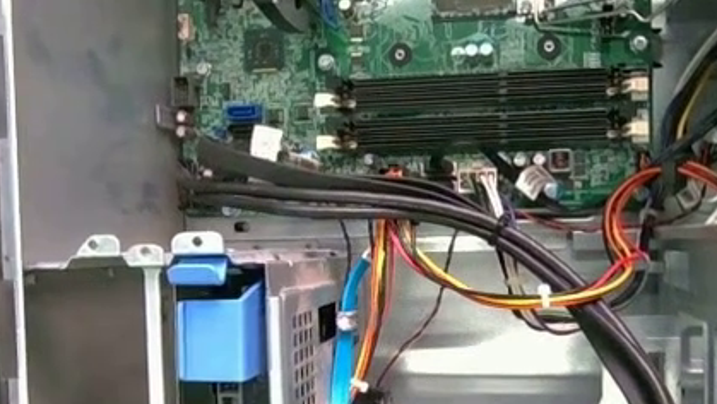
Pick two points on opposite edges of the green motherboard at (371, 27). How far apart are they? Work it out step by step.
Physical size ≈ 24.0 cm
Edges: (178, 27), (649, 27)
Size in pixels = 649 − 178 = 471 px
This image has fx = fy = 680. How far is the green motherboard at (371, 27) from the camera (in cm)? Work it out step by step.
Depth = focal length × physical size ÷ size in pixels = 680 × 24.0 ÷ 471 = 34.6 cm
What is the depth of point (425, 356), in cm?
36.7
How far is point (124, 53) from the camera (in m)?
0.318
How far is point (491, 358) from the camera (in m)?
0.363
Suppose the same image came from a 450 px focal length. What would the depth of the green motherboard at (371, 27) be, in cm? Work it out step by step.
Depth = focal length × physical size ÷ size in pixels = 450 × 24.0 ÷ 471 = 22.9 cm
